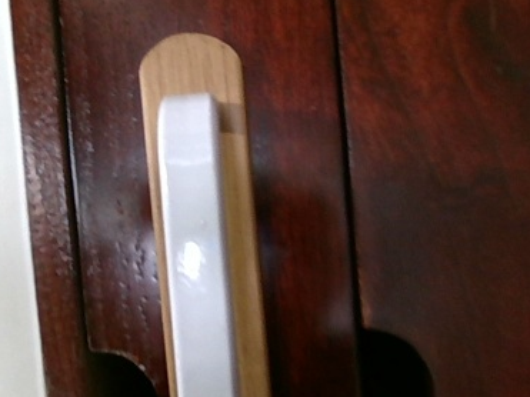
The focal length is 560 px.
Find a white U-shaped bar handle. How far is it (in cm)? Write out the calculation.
Position in the image: (187, 119)
Opposite edges: (172, 332), (233, 327)
Span in the image = √((233 − 172)² + (332 − 327)²) = 61 px
Real span ≈ 1.5 cm
Distance = focal length × real span ÷ span in the image = 560 × 1.5 ÷ 61 = 13.8 cm
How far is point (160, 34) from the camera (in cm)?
16.0
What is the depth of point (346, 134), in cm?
16.0
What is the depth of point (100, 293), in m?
0.165
